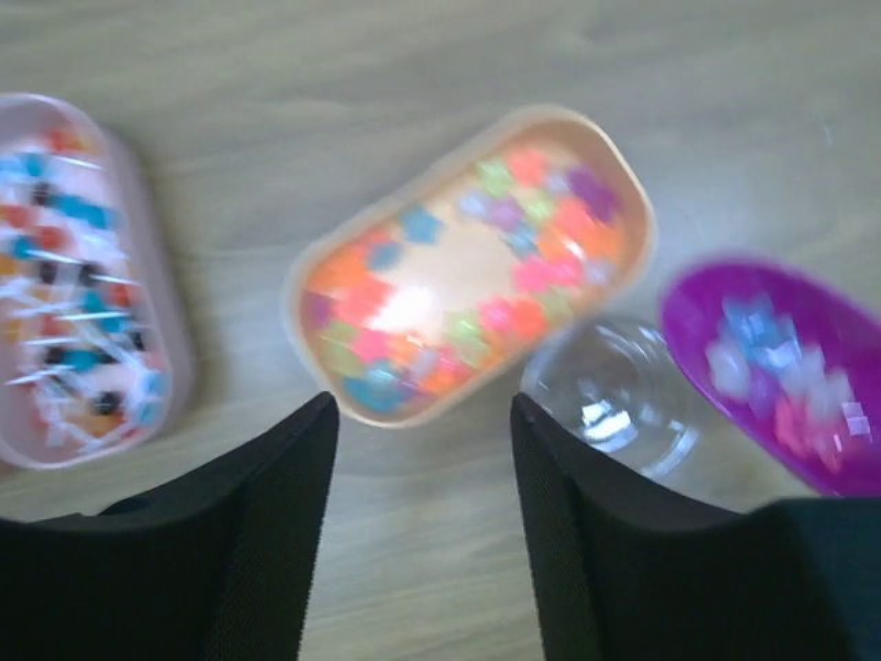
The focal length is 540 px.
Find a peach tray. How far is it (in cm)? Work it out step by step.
Pixel: (525, 227)
Edges: (314, 371), (624, 161)
Size in pixels = √((624 - 314)² + (371 - 161)²) = 374 px
True size ≈ 19.8 cm
Depth = focal length × true size / size in pixels = 540 × 19.8 / 374 = 28.6 cm
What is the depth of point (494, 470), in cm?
31.8
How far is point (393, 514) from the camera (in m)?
0.319
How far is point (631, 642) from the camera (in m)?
0.063
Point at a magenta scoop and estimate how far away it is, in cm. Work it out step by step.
Pixel: (772, 344)
Edges: (742, 430), (849, 301)
Size in pixels = √((849 - 742)² + (430 - 301)²) = 168 px
True size ≈ 5.9 cm
Depth = focal length × true size / size in pixels = 540 × 5.9 / 168 = 19.0 cm
